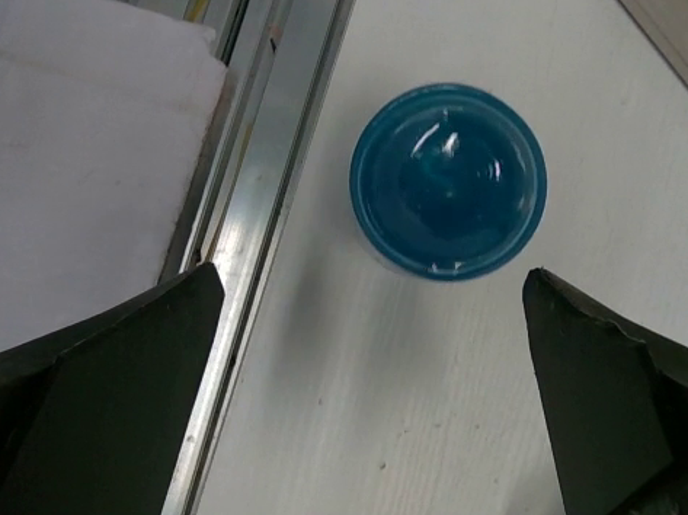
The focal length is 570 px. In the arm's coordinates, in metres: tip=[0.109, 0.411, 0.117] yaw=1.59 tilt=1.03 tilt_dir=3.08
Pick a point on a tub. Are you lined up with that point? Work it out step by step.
Tub: pixel (448, 181)
Going straight down, the gripper lands at: (351, 286)
Offset right in the image ≈ 0.028 m
Offset up in the image ≈ 0.032 m
Image right, in the arm's axes = (cos(yaw), sin(yaw)) = (cos(1.59), sin(1.59)) = (-0.019, 1.000)
Image up, in the arm's axes = (-sin(yaw), cos(yaw)) = (-1.000, -0.019)
Move = offset right × image right + offset up × image up = 0.028 × (-0.019, 1.000) + 0.032 × (-1.000, -0.019) = (-0.033, 0.027) m
New position = tip + move = (0.109, 0.411) + (-0.033, 0.027) = (0.076, 0.438) m
Distance to move = √((-0.033)² + 0.027²) = 0.043 m
Lined up (within 0.02 m)? 0.043 ≥ 0.02, so no
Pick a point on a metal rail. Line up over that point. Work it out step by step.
Metal rail: pixel (256, 195)
Going straight down, the gripper lands at: (351, 286)
Offset right in the image ≈ -0.041 m
Offset up in the image ≈ 0.039 m
Image right, in the arm's axes = (cos(yaw), sin(yaw)) = (cos(1.59), sin(1.59)) = (-0.019, 1.000)
Image up, in the arm's axes = (-sin(yaw), cos(yaw)) = (-1.000, -0.019)
Move = offset right × image right + offset up × image up = -0.041 × (-0.019, 1.000) + 0.039 × (-1.000, -0.019) = (-0.038, -0.042) m
New position = tip + move = (0.109, 0.411) + (-0.038, -0.042) = (0.071, 0.369) m
Distance to move = √((-0.038)² + (-0.042)²) = 0.057 m
Already lined up (within 0.02 m)? 0.057 ≥ 0.02, so no
